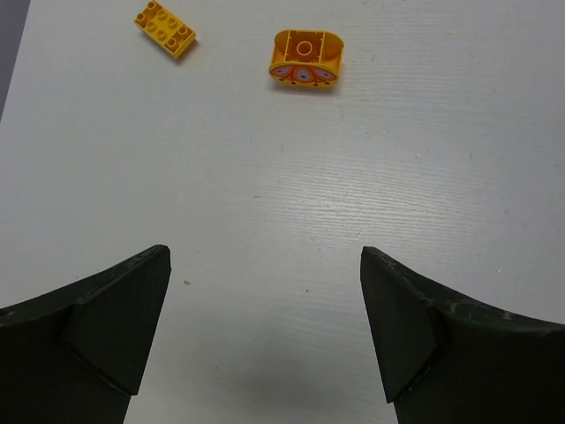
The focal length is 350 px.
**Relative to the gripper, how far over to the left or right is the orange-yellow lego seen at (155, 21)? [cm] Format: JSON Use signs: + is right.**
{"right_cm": -11.9}

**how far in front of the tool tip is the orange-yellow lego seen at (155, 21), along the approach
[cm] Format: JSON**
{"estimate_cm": 29.1}

